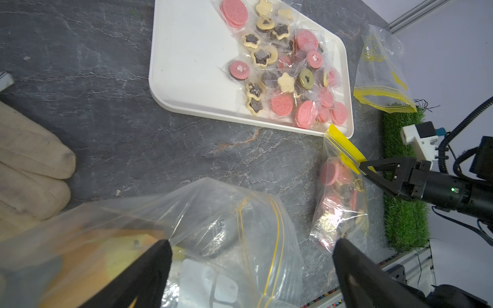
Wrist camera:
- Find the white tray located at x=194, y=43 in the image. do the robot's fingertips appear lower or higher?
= Lower.
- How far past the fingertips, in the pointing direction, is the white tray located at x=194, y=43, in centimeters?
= 21.8
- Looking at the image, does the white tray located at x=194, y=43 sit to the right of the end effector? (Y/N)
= N.
